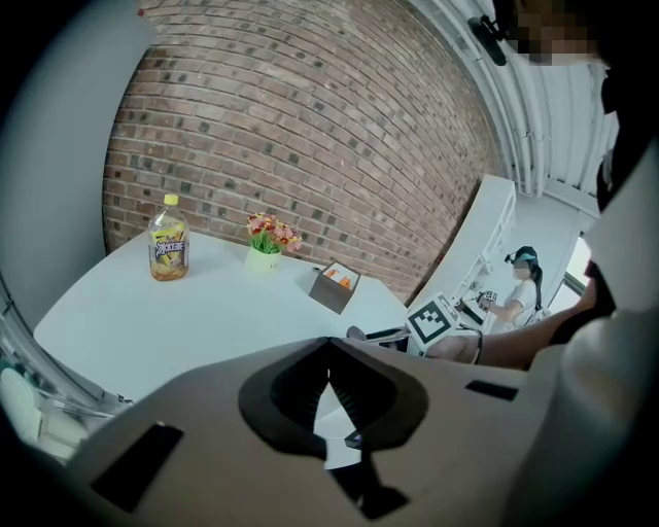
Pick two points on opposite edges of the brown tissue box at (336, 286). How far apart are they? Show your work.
True size ~ 12.3 cm
Edges: (318, 275), (351, 295)
Size in pixels = sqrt((351 - 318)**2 + (295 - 275)**2) = 39 px
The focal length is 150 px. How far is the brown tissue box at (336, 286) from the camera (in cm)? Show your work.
Distance = focal length * true size / size in pixels = 150 * 12.3 / 39 = 47.3 cm
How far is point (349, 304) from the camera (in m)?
0.592
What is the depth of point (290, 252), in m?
0.748
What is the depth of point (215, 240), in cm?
56.1
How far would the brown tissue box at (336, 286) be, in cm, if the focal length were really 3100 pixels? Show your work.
Distance = focal length * true size / size in pixels = 3100 * 12.3 / 39 = 977.7 cm
